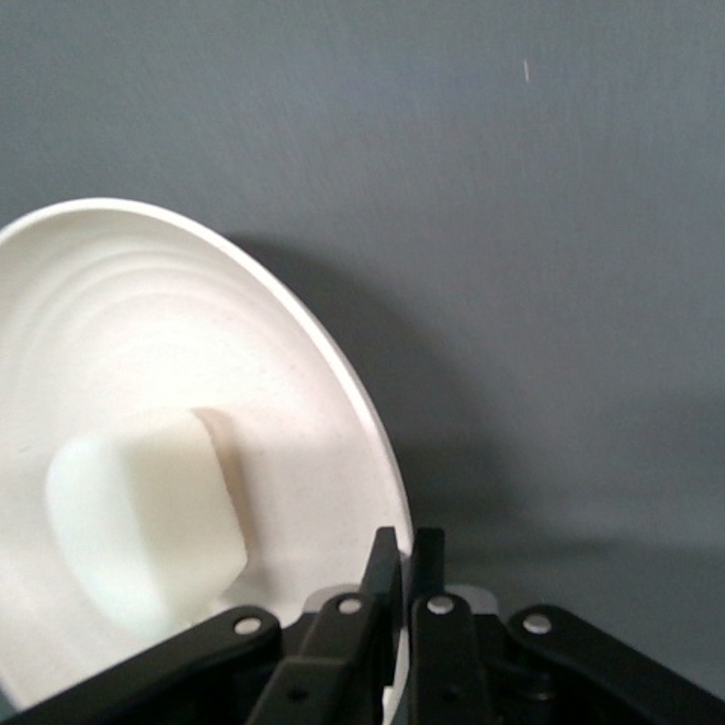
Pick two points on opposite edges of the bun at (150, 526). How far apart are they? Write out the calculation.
Actual size ≈ 5.0 cm
Endpoints: (64, 556), (231, 500)
Size in the image = sqrt((231 - 64)^2 + (556 - 500)^2) = 176 px
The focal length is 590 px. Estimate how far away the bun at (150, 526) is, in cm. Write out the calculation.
Distance from the camera = focal length * actual size / size in the image = 590 * 5.0 / 176 = 16.8 cm
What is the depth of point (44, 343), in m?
0.176
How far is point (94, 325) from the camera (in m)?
0.175
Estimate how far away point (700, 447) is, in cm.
18.0
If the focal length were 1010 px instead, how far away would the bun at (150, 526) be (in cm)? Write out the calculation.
Distance from the camera = focal length * actual size / size in the image = 1010 * 5.0 / 176 = 28.7 cm
